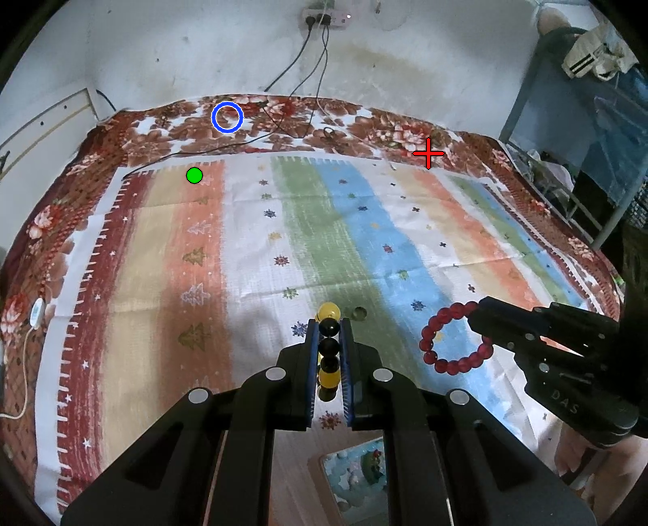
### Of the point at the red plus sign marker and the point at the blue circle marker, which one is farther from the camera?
The point at the red plus sign marker is more distant.

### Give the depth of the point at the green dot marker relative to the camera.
The camera is 0.48 metres from the point at the green dot marker.

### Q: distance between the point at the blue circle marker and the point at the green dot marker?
Straight line: 0.37 metres.

